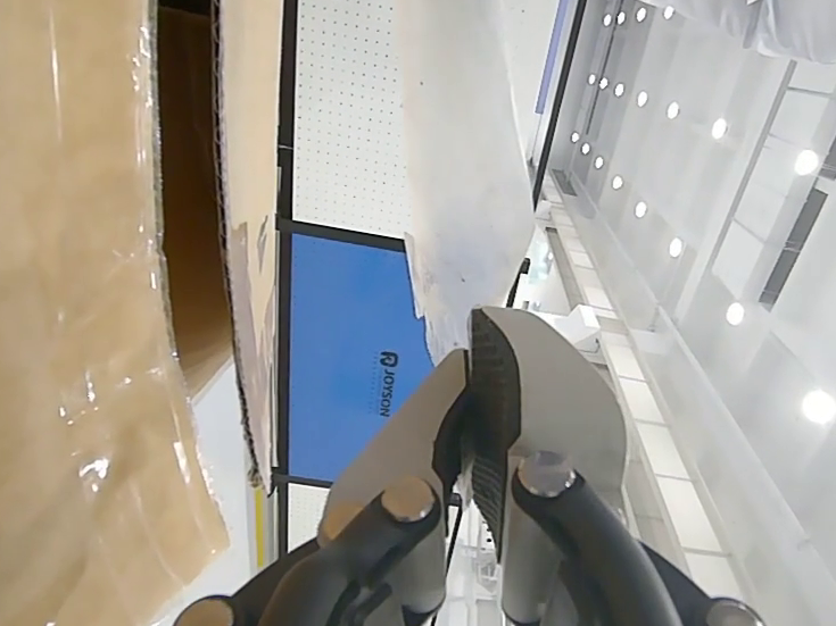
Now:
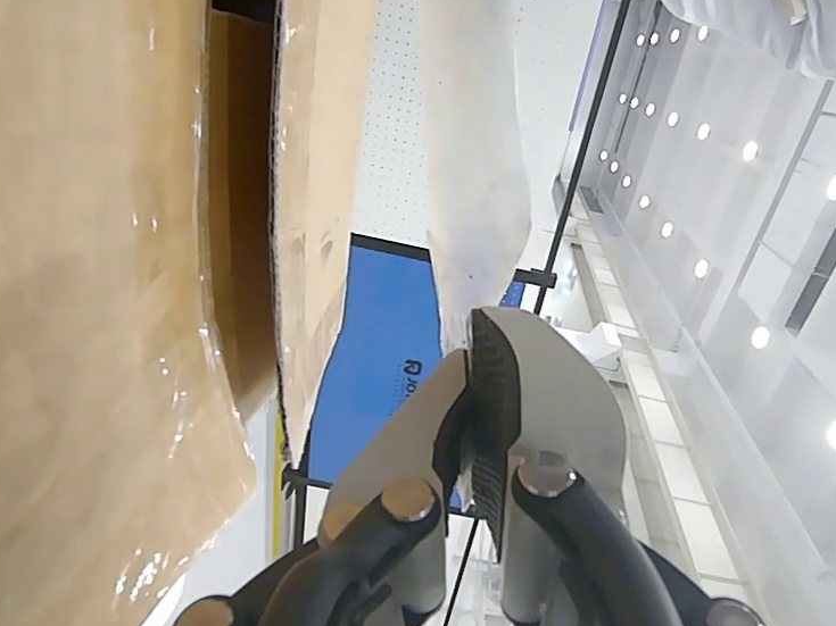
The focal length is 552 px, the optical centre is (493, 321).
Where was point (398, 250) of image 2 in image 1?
[366, 240]
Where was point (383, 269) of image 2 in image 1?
[355, 262]
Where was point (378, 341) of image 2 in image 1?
[353, 335]
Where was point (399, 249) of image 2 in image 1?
[367, 239]
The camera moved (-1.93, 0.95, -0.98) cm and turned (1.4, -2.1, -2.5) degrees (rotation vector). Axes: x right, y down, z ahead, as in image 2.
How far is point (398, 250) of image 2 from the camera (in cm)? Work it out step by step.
Same point in image 1: (366, 240)
Lens distortion: small
With the camera's turn undone = (366, 240) rotated by (-1.4, 2.1, 2.5) degrees = (391, 249)
Disparity in x = 391 - 398 = -7 px, too small to triangulate
Depth ≈ 251.2 cm
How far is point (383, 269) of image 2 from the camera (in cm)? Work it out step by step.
Same point in image 1: (355, 262)
Lens distortion: small
With the camera's turn undone = (355, 262) rotated by (-1.4, 2.1, 2.5) degrees = (379, 271)
Disparity in x = 379 - 383 = -4 px, too small to triangulate
Depth ≈ 255.7 cm
